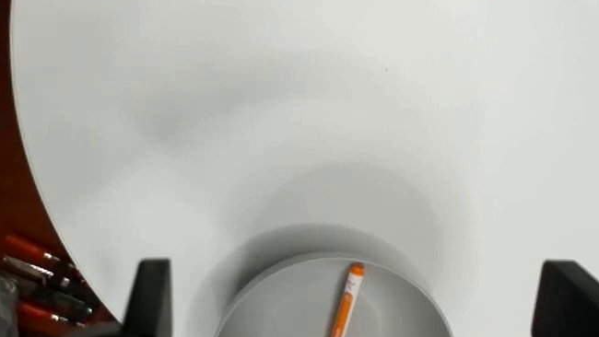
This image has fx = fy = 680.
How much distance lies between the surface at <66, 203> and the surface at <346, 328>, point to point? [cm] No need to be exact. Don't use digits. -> Twenty-two centimetres
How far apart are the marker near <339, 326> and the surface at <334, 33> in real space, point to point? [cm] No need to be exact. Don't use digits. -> Twenty-one centimetres
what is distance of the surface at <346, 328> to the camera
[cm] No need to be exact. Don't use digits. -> Forty-nine centimetres
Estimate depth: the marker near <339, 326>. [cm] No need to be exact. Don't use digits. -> Forty-nine centimetres
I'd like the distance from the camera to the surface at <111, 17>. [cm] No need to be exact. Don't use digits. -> Forty-five centimetres
